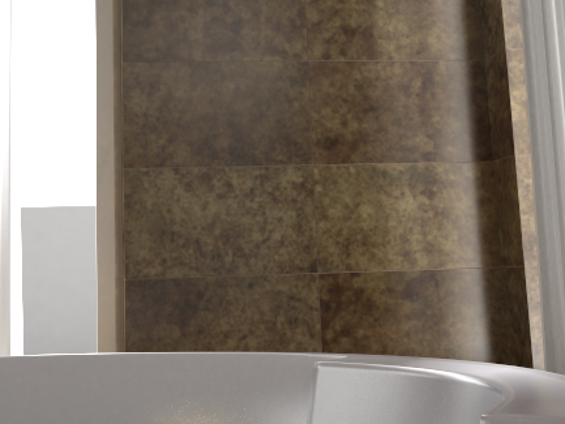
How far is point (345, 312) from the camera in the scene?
3825 millimetres

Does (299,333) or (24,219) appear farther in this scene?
(24,219)

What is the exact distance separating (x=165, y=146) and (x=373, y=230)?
0.75 meters

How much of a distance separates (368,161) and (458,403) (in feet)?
7.48

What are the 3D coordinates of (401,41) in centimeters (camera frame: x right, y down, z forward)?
(42, -60, 392)

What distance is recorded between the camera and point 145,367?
2.26 m

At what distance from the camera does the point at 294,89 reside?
3.84 m

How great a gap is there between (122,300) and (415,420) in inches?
86.7

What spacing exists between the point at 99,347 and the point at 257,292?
544 millimetres

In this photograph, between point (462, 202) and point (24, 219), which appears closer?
point (462, 202)

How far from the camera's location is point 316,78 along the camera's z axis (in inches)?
152

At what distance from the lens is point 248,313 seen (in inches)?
148

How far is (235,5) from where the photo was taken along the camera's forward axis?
3823 mm

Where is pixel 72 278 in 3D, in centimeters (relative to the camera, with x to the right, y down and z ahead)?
(-114, 35, 620)

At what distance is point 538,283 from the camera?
3.74m

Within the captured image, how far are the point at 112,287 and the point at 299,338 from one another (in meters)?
0.63

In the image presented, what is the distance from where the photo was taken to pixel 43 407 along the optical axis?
2.24 metres

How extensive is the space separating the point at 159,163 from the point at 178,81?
0.28 meters

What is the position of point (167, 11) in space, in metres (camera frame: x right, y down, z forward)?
(-0.39, -0.68, 3.78)

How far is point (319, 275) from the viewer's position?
3817mm
